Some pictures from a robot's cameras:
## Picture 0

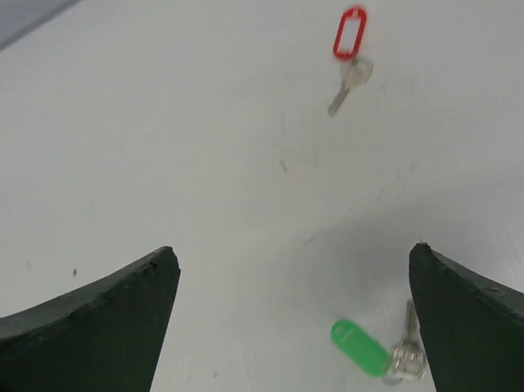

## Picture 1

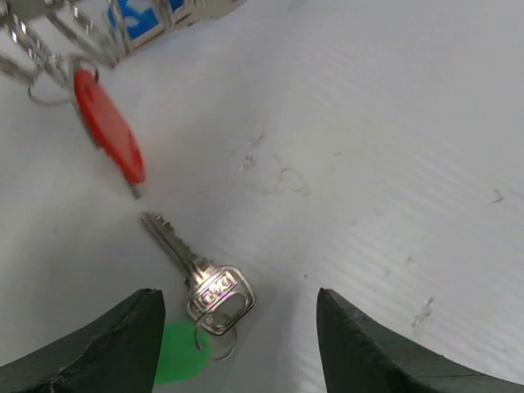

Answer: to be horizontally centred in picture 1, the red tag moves right.
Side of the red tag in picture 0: right.
